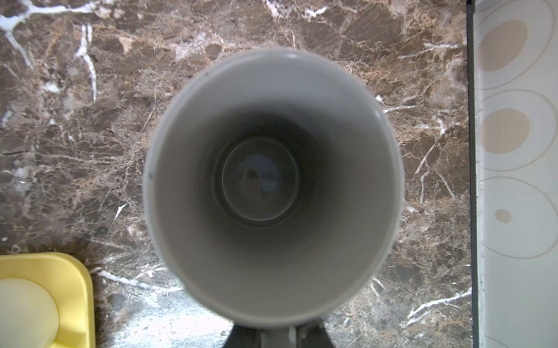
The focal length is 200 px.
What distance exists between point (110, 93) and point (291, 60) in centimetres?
22.0

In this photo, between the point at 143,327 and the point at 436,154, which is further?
the point at 436,154

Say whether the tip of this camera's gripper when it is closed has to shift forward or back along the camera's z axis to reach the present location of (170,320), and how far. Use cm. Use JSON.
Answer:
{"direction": "forward", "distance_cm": 10.6}

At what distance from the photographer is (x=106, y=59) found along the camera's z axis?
194mm

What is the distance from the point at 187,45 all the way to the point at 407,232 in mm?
315

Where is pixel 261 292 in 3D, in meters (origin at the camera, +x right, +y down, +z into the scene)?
(-0.006, 0.039, 0.067)

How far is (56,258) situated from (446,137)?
0.424 m

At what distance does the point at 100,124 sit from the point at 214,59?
129 millimetres

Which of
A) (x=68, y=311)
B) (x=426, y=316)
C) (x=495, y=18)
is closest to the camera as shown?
(x=68, y=311)

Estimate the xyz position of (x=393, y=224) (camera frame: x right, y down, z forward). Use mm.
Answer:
(38, 16, 64)

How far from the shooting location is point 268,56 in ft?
0.197

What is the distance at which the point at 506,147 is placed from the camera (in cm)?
26.9

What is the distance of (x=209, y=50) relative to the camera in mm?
206

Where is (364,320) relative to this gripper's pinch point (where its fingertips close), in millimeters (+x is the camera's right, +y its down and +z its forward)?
(100, 111, 132)

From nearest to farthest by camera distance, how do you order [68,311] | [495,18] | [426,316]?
[68,311] → [426,316] → [495,18]

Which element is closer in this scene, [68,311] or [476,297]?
[68,311]

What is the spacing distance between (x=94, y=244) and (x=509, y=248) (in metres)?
0.505

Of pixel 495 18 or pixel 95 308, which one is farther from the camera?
pixel 495 18

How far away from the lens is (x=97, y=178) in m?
0.193

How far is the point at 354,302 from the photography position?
0.225 metres

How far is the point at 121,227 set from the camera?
19.5cm

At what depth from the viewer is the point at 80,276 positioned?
17.7cm

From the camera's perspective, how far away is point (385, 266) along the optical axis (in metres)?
0.230

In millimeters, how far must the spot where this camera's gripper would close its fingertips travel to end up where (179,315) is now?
173

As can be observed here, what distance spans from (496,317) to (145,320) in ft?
1.508

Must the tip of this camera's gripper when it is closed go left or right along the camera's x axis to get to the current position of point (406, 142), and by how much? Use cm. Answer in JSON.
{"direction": "right", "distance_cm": 15.3}

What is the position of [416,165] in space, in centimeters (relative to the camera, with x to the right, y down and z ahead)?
(16.6, -0.7, 23.5)
